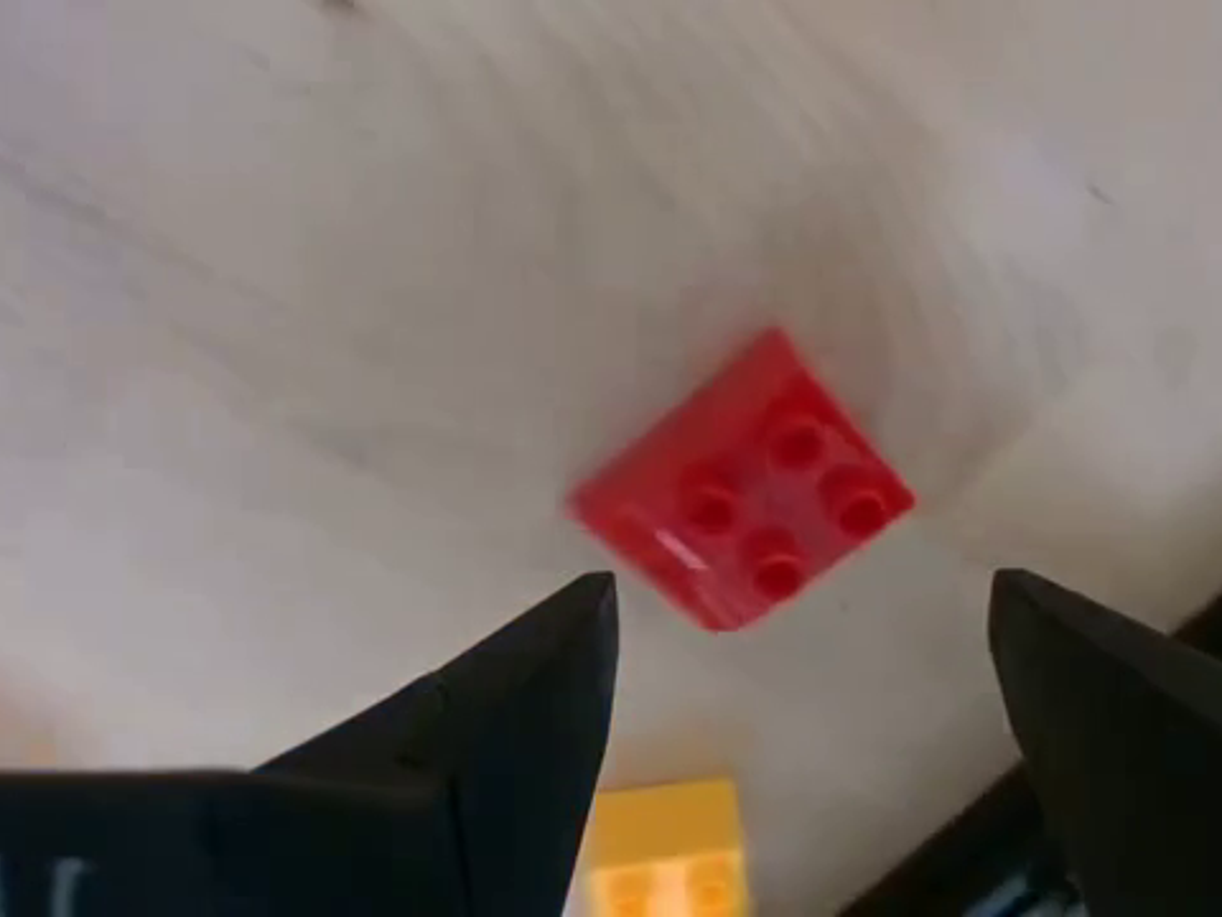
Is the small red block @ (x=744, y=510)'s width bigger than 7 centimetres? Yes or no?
no

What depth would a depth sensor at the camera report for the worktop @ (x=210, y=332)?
12.4 centimetres

